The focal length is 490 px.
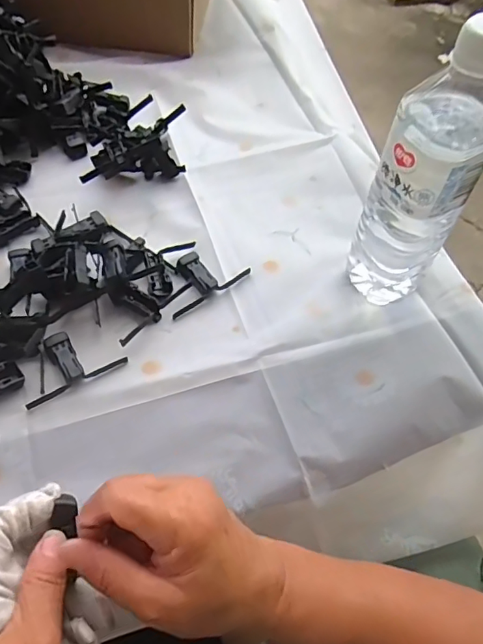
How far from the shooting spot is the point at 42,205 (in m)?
0.479

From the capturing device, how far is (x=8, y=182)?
0.487 metres

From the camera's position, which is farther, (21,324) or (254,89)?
(254,89)

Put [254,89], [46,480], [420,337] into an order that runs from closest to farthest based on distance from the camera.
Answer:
1. [46,480]
2. [420,337]
3. [254,89]

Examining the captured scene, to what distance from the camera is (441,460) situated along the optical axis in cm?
37.6

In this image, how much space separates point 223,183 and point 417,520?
0.367m

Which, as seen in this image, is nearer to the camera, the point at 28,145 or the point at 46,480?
the point at 46,480

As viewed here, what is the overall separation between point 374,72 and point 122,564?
77.69 inches

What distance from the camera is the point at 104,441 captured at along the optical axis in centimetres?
35.7

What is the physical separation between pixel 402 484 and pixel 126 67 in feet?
1.805

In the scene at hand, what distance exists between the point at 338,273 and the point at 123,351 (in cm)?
20.8

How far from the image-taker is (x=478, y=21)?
29.9cm

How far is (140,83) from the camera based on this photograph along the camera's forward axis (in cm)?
60.5

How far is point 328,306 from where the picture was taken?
0.446 metres

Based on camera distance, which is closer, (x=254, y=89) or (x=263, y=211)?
(x=263, y=211)

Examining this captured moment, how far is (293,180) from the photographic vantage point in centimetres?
53.6

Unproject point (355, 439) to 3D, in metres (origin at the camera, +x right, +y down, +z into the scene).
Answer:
(0.085, 0.089, 0.371)

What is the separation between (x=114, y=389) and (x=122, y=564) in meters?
0.170

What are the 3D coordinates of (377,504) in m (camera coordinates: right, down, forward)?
(0.100, 0.135, 0.360)

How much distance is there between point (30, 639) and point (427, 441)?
11.66 inches

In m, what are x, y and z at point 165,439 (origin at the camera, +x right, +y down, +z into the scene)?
(-0.057, 0.088, 0.359)

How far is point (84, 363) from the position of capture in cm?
38.7

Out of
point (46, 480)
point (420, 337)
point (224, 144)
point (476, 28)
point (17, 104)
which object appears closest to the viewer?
point (476, 28)
